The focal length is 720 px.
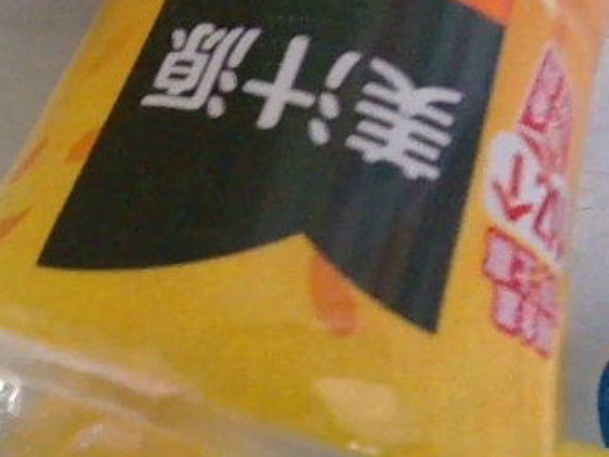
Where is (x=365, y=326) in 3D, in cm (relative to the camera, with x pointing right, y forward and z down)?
(0.5, 6.4, 0.9)

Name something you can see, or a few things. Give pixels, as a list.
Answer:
- orange-labelled clear plastic bottle (343, 133)

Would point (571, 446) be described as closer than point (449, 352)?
No

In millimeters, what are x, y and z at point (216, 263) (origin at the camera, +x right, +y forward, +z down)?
(-8, 63, 3)

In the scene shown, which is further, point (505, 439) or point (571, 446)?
point (571, 446)

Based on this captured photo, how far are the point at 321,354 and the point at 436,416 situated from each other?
0.011 meters

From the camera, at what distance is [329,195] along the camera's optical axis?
0.066m

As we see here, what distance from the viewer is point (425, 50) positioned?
0.072 m

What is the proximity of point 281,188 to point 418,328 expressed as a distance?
1.7cm

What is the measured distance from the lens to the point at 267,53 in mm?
69

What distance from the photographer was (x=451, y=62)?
7.3 centimetres

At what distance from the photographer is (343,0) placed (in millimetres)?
71

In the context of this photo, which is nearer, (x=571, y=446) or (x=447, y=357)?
(x=447, y=357)

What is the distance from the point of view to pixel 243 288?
0.206ft

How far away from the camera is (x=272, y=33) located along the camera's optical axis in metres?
0.070

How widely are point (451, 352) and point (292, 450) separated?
1.7 cm

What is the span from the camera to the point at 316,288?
64mm
